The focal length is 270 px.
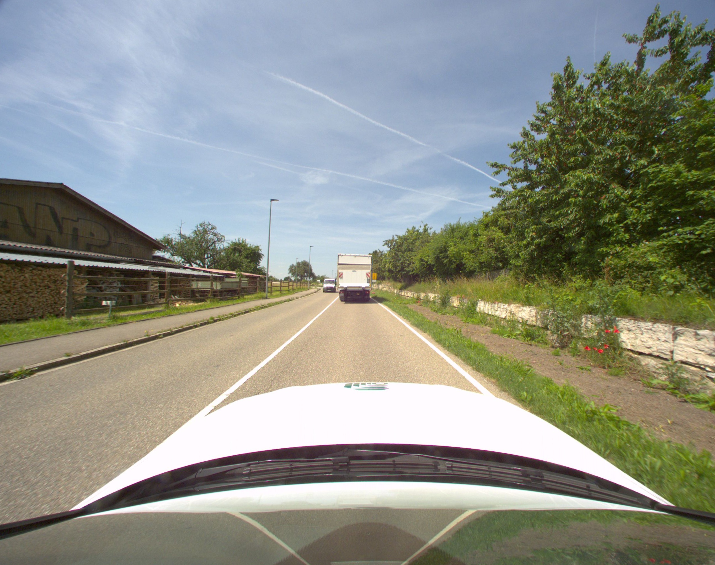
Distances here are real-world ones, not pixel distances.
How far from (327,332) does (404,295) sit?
64.8ft

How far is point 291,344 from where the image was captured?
6.66 m

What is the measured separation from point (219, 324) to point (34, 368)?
5.35m

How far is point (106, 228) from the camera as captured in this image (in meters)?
18.9

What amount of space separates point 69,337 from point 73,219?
15.9m

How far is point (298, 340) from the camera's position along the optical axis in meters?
7.08

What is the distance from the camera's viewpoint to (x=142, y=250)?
2201cm

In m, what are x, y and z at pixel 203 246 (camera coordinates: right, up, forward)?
(-21.25, 4.59, 35.79)

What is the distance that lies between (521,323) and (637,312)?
257 cm

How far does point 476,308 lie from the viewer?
10796 millimetres

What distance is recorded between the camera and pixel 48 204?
50.2 ft

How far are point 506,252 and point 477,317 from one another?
3.13 metres

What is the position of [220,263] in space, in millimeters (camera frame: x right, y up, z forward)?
(-21976, 2648, 41361)

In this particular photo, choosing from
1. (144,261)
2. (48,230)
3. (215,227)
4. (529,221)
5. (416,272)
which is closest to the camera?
(529,221)

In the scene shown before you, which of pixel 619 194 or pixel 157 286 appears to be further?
pixel 157 286

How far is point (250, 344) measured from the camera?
6.59 meters

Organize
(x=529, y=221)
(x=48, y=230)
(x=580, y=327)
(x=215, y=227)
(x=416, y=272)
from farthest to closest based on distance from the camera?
(x=215, y=227), (x=416, y=272), (x=48, y=230), (x=529, y=221), (x=580, y=327)

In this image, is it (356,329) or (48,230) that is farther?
(48,230)

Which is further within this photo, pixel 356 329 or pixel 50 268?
pixel 50 268

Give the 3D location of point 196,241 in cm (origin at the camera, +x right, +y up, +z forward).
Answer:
(-2127, 496, 3425)

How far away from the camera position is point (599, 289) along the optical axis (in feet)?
19.3

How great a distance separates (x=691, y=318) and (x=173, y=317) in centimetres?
1384

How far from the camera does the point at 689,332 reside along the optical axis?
405cm
